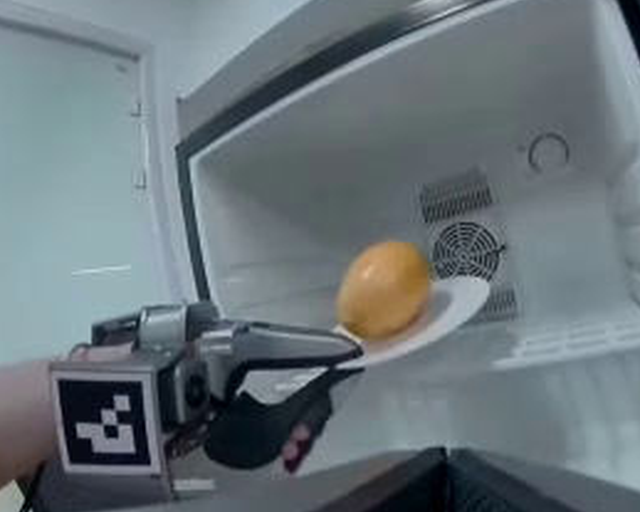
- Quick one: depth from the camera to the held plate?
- 25.0cm
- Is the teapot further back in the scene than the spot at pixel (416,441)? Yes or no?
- No teapot in this image
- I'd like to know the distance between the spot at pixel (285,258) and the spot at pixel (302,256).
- 2.9cm
